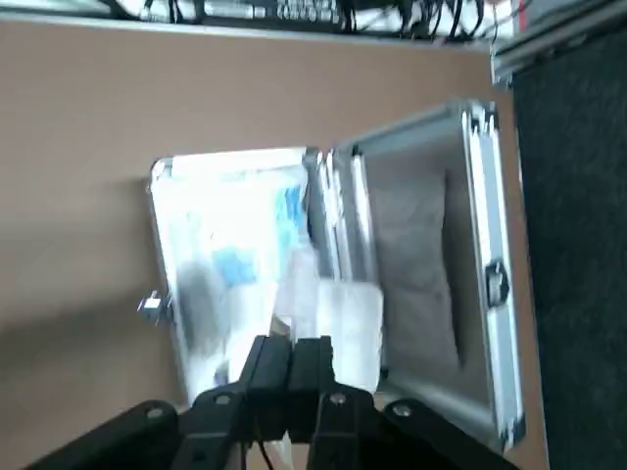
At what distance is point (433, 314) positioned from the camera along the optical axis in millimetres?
335

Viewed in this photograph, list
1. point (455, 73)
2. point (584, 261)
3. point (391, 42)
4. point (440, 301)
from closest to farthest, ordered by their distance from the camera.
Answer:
point (440, 301)
point (391, 42)
point (455, 73)
point (584, 261)

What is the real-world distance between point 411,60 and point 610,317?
55.6cm

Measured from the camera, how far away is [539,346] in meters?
0.77

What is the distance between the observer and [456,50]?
617 millimetres

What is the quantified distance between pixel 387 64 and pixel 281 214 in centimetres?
32.4

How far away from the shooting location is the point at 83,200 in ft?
1.27

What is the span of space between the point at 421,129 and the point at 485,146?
76 millimetres

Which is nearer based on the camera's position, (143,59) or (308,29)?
(143,59)

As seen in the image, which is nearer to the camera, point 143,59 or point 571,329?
point 143,59

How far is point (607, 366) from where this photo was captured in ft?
2.17

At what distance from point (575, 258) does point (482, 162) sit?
0.58 metres

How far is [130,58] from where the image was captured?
40.4cm

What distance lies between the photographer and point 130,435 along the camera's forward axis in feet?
0.28

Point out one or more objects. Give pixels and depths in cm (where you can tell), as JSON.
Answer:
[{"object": "metal latch", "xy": [154, 305], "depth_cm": 31.9}, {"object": "medical kit", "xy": [224, 275], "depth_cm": 36.4}, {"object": "triangular bandage", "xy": [350, 327]}]

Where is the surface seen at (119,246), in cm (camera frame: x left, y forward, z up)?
(21.1, 40.3, -0.8)

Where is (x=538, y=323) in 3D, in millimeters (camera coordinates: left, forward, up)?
(-451, 766, -172)

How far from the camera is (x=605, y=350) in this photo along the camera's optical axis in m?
0.66
